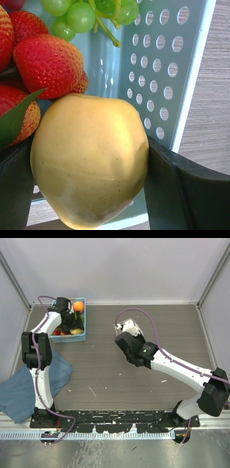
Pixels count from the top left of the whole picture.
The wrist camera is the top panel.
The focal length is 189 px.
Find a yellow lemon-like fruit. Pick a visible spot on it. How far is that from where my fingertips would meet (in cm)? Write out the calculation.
Where the fingertips would meet: pixel (88, 137), depth ≈ 14.9 cm
Yellow lemon-like fruit: pixel (89, 158), depth ≈ 9.3 cm
Forward = object depth - fingertip depth = 9.3 - 14.9 = -5.6 cm
Right of the fingertips ≈ 0.1 cm
Down from the fingertips ≈ 0.4 cm
Total distance = √(forward² + right² + down²) = √((-5.6)² + 0.1² + 0.4²) = 5.6 cm
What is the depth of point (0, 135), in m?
0.089
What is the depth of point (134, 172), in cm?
9.8
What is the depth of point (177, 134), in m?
0.114
